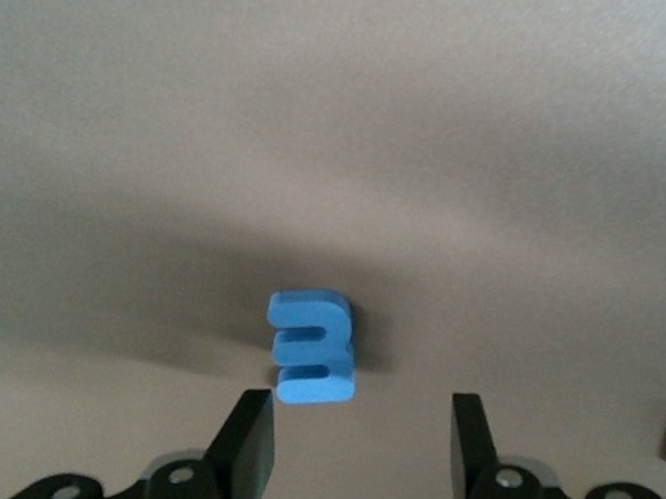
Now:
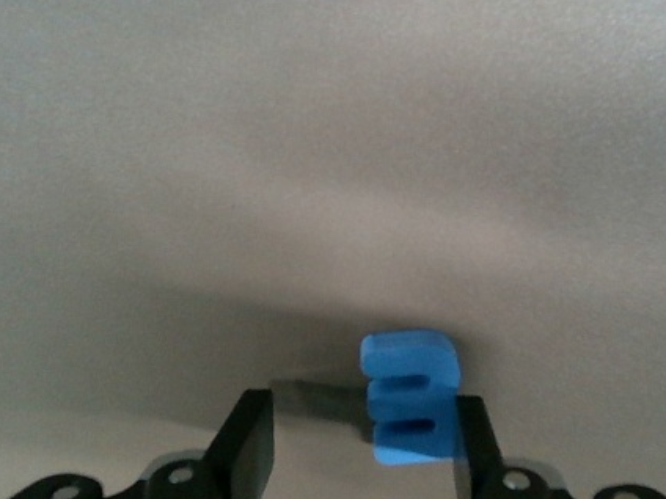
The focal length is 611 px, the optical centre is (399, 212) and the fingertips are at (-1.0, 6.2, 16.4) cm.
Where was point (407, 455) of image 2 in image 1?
[303, 396]
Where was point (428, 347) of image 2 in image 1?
[325, 304]
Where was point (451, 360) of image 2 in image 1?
[345, 315]
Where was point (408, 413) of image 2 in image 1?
[307, 360]
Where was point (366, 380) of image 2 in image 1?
[272, 329]
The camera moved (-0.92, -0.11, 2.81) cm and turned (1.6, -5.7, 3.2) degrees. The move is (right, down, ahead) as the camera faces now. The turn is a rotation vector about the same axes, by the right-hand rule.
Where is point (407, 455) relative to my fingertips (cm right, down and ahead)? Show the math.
In image 1: (303, 396)
Lens distortion: small
Without the rotation = (303, 396) rotated by (-1.6, 5.7, -3.2) degrees = (375, 416)
Shift in y = 416 - 455 = -39 px
Pixels from centre = 416 - 212 = 204 px
Depth = (focal length * move down - pixels from centre * move ahead) / shift = (611 * (-0.11) - 204 * 2.81) / (-39) = (-67.21 - 573.24) / (-39) = -640.45 / (-39) = 16.4 cm
Right of the camera = (x - centre x) * depth / focal length = (407 - 399) * 16.4 / 611 = 0.2 cm
Down from the camera = (y - centre y) * depth / focal length = (455 - 212) * 16.4 / 611 = 6.5 cm
From the fingertips = (right, down, depth) - fingertips = (0.2, 6.5, 16.4) - (-1.0, 6.2, 16.4) = (1.2, 0.3, 0.0) cm
Between the fingers? yes
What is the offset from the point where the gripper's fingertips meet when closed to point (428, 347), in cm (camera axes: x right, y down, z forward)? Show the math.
In image 1: (325, 304)
Lens distortion: small
Without the rotation = (325, 304) rotated by (-1.6, 5.7, -3.2) degrees = (392, 323)
Shift in x = 392 - 428 = -36 px
Pixels from centre = 392 - 399 = -7 px
Depth = (focal length * move right - pixels from centre * move ahead) / shift = (611 * (-0.92) - (-7) * 2.81) / (-36) = (-562.12 - (-19.67)) / (-36) = -542.45 / (-36) = 15.1 cm
Right of the camera = (x - centre x) * depth / focal length = (428 - 399) * 15.1 / 611 = 0.7 cm
Down from the camera = (y - centre y) * depth / focal length = (347 - 212) * 15.1 / 611 = 3.3 cm
From the fingertips = (right, down, depth) - fingertips = (0.7, 3.3, 15.1) - (-1.0, 6.2, 16.4) = (1.7, -2.9, -1.3) cm
Between the fingers? no
